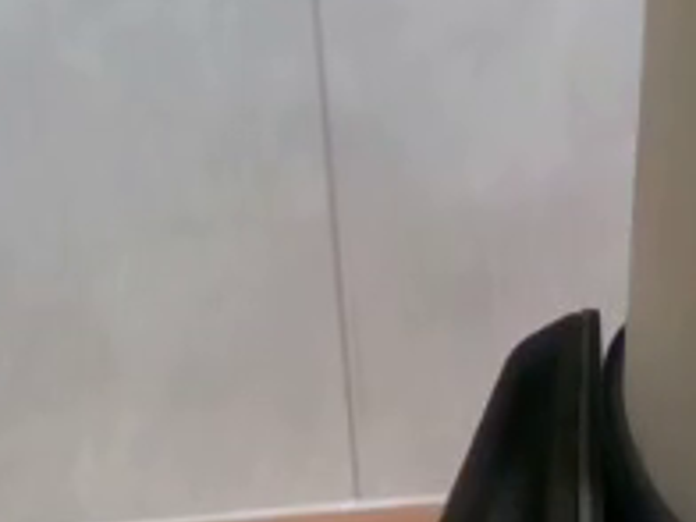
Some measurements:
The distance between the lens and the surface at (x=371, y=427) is 75 cm.
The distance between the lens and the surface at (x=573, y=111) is 65 cm.
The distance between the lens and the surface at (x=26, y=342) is 71 cm.
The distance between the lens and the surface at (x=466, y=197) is 67 cm.
